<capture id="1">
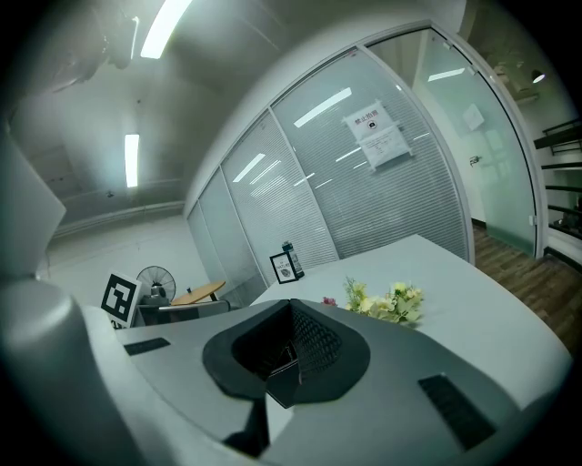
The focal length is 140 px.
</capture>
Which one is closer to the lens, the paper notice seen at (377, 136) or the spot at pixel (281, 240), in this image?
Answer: paper notice seen at (377, 136)
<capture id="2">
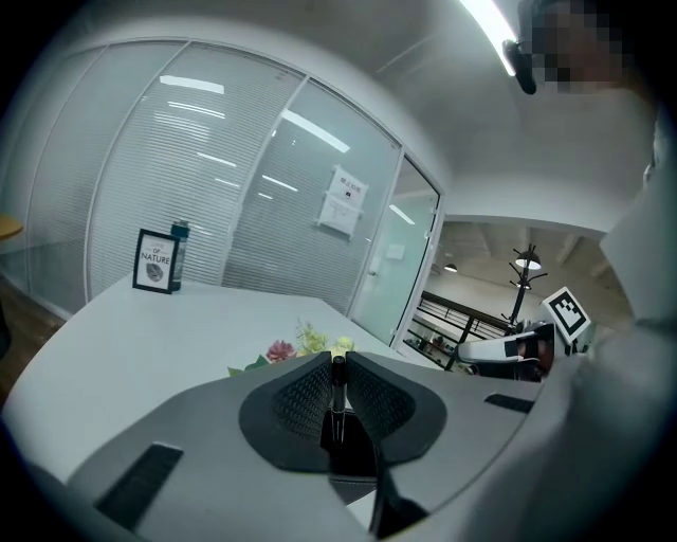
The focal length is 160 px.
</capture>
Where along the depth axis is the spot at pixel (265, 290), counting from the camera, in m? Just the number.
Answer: 1.07
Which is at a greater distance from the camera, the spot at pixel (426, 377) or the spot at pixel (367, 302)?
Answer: spot at pixel (367, 302)
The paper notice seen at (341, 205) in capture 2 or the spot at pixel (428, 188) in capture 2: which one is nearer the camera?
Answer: paper notice seen at (341, 205) in capture 2
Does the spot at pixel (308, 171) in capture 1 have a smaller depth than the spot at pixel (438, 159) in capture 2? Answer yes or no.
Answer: yes
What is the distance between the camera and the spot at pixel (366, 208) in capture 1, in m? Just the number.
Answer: 0.99
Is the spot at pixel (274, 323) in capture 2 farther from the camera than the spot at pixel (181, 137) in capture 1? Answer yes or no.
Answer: no
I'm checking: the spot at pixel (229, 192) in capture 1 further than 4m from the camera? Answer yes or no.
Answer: no
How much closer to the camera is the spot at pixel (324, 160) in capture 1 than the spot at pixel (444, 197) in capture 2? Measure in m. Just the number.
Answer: 0.81
